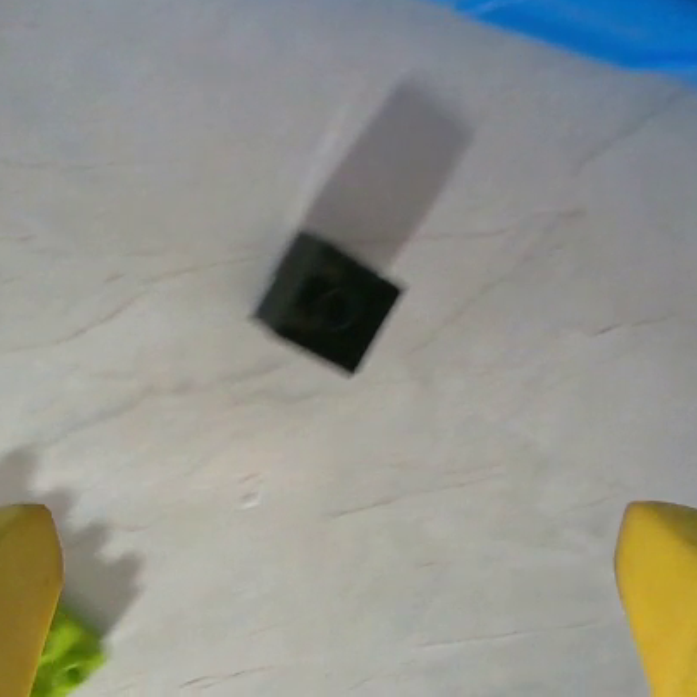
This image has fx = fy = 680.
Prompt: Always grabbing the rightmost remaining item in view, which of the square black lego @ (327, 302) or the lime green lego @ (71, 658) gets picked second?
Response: the lime green lego

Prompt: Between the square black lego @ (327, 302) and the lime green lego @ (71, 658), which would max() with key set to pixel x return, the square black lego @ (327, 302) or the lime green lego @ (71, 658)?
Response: the square black lego

